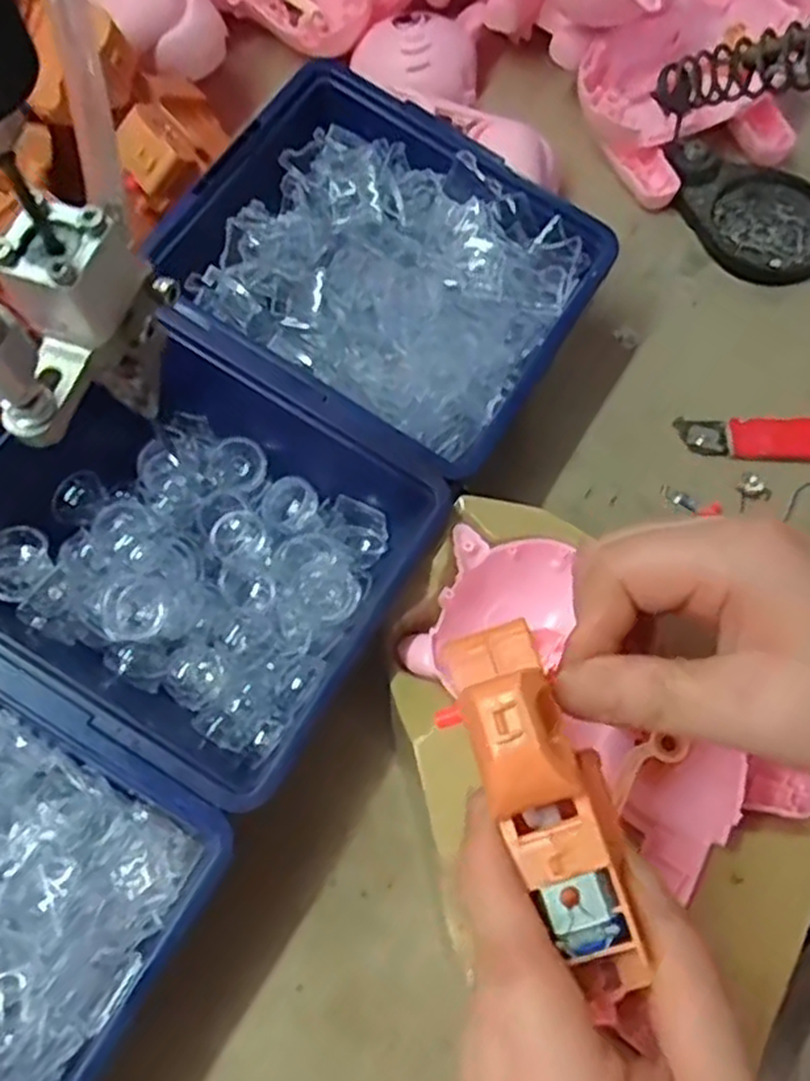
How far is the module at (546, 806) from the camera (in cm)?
19.0
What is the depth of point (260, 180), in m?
0.323
